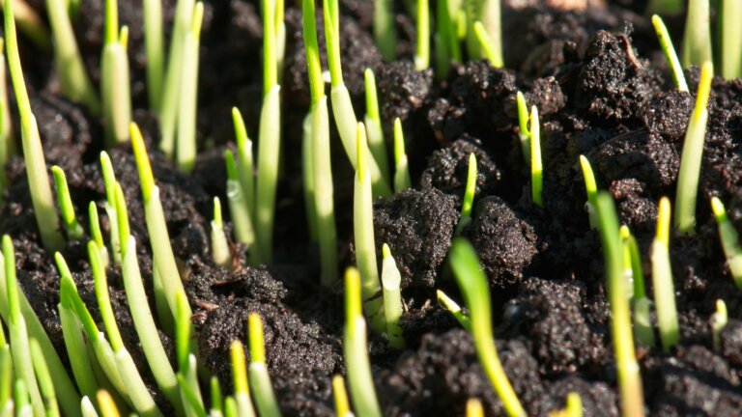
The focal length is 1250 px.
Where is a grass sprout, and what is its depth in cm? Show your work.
Location: (143, 306)
Endpoints: (116, 184), (174, 404)
Span in the image = √((174 - 116)² + (404 - 184)²) = 228 px
Actual span ≈ 3.9 cm
Distance = focal length · actual span / span in the image = 1250 · 3.9 / 228 = 21.4 cm
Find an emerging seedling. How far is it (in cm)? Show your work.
Location: (366, 235)
Endpoints: (358, 125), (376, 329)
Span in the image = √((376 - 358)² + (329 - 125)²) = 205 px
Actual span ≈ 3.6 cm
Distance = focal length · actual span / span in the image = 1250 · 3.6 / 205 = 22.0 cm
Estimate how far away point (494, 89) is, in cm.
24.8
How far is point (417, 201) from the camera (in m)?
0.230
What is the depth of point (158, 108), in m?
0.287
